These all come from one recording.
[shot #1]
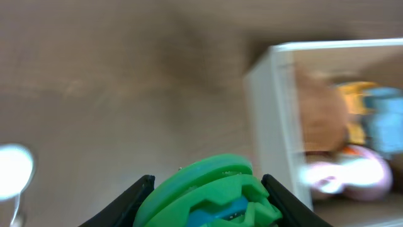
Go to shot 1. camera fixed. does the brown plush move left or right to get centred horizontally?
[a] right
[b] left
b
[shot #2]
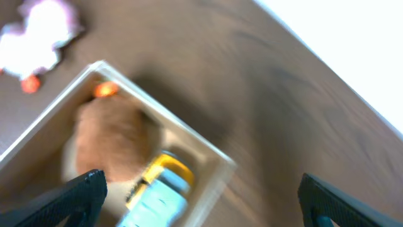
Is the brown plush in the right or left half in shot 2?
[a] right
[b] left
b
